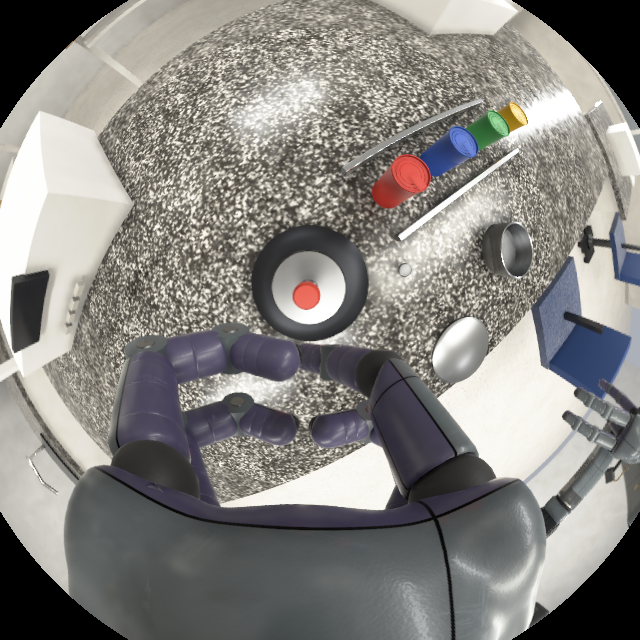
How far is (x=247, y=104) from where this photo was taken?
267 mm

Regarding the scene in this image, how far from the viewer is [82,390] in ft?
1.460

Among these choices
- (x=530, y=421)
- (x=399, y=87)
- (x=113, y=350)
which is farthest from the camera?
(x=530, y=421)

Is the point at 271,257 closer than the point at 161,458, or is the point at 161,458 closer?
the point at 161,458

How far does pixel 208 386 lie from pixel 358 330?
329 mm

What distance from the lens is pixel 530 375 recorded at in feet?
5.028

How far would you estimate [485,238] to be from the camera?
0.335 meters

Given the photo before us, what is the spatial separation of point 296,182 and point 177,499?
0.391m

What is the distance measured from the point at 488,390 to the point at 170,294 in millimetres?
2246

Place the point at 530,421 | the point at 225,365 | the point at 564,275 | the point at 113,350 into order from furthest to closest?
the point at 530,421 → the point at 564,275 → the point at 113,350 → the point at 225,365

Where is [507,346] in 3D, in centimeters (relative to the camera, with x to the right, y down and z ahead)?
(158.4, 22.4, 142.6)

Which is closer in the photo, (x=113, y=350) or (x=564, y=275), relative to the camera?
(x=113, y=350)

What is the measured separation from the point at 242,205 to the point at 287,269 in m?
0.149

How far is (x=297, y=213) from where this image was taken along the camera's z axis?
335 millimetres

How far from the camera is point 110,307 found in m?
0.369

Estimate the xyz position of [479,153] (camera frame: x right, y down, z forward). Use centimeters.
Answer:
(33.1, -34.5, 29.0)

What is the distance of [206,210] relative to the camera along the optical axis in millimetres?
327

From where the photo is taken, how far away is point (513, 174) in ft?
0.970

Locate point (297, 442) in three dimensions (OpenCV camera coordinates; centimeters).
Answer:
(-5.2, 28.3, 46.5)

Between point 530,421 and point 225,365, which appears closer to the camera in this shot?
point 225,365

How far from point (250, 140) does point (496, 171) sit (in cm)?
49.9

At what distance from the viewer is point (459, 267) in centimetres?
35.9

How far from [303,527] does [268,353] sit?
0.072 metres
